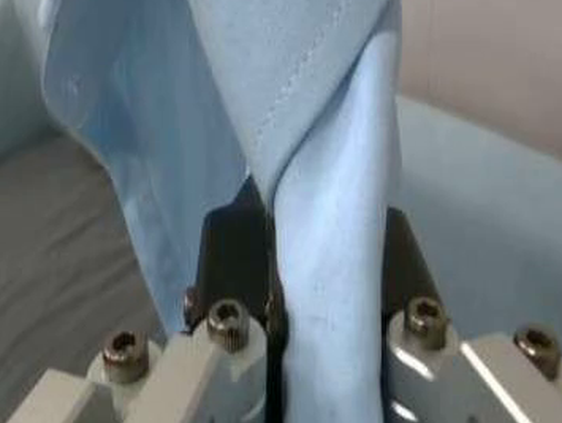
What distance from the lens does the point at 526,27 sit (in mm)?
616

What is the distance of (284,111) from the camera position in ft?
0.37

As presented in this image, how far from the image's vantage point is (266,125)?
0.12 meters

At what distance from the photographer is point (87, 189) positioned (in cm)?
129.1

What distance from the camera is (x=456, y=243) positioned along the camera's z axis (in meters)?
0.70

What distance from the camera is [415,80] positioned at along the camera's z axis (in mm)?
748

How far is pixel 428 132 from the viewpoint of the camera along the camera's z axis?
720mm

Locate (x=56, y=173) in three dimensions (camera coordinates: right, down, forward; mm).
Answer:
(-606, -78, 1350)

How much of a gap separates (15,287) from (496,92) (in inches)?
38.48

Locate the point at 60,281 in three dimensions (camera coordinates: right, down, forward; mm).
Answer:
(-475, 112, 1084)

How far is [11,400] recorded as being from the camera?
2.953 ft

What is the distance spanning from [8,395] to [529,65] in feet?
3.02

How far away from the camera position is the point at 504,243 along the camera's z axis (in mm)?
650

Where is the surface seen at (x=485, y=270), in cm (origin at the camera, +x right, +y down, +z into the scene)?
(26.0, 5.5, 68.1)

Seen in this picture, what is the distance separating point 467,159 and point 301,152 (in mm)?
619

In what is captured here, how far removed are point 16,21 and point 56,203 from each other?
42.9 centimetres
